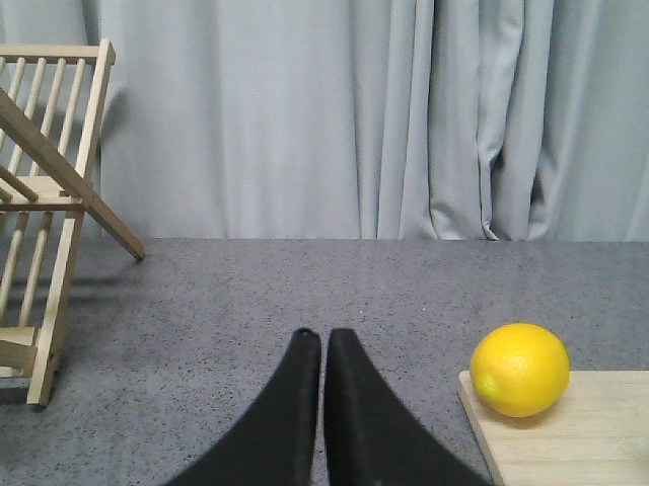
Distance of the point at [577, 172] relative to the point at [78, 302] (millimeters)?
689 millimeters
Is the point at [577, 172] more remote from the camera than the point at [398, 331]? True or false?
True
Please report the distance between the lens and the point at [522, 310]. Measure in millimeters.
571 millimeters
Hey, which is nearer the camera, the point at [219, 281] or the point at [413, 440]?
The point at [413, 440]
Estimate depth: the point at [330, 317]. Measure in millimeters.
549 millimeters
